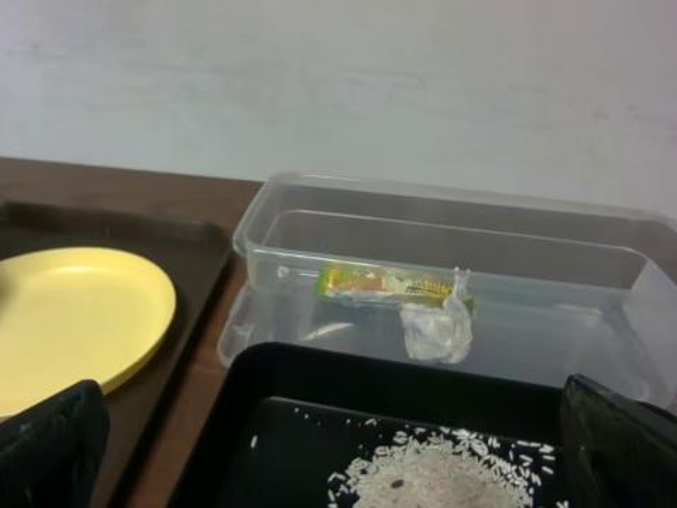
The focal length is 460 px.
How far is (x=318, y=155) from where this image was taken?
585 mm

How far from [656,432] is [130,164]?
654 millimetres

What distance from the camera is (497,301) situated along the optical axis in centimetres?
28.6

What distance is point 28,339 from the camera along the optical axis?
320 millimetres

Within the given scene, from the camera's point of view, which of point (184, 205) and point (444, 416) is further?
point (184, 205)

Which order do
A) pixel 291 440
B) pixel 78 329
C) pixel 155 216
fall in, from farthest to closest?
pixel 155 216 → pixel 78 329 → pixel 291 440

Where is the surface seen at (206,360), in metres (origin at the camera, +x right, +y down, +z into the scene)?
(-0.094, 0.076, 0.322)

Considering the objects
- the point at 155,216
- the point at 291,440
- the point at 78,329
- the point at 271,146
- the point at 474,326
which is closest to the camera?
the point at 291,440

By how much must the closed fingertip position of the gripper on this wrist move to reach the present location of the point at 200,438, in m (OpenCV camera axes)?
(-0.066, 0.059, 0.135)

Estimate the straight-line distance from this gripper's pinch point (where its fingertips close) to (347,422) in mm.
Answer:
204

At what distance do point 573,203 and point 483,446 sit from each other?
8.54 inches

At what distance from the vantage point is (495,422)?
0.282 m

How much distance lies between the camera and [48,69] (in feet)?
1.818

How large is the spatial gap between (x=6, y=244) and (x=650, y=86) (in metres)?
0.693

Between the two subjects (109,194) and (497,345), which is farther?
(109,194)

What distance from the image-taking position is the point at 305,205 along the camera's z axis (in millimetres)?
375

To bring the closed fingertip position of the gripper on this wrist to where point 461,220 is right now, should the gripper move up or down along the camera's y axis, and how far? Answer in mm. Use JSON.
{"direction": "up", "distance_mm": 62}

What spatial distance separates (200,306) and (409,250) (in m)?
0.179

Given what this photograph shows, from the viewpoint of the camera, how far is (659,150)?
0.548 meters

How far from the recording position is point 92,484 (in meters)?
0.091

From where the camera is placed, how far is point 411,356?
0.996 feet

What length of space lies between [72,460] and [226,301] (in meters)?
0.303

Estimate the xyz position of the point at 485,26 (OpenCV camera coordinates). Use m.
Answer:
(0.159, -0.246, 0.495)

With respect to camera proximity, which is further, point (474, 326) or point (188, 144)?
point (188, 144)

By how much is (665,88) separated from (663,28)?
63 mm

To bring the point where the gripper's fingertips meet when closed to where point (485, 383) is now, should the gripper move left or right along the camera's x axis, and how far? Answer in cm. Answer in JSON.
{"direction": "right", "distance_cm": 9.0}

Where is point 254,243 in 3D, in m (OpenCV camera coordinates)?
(-0.056, -0.007, 0.305)
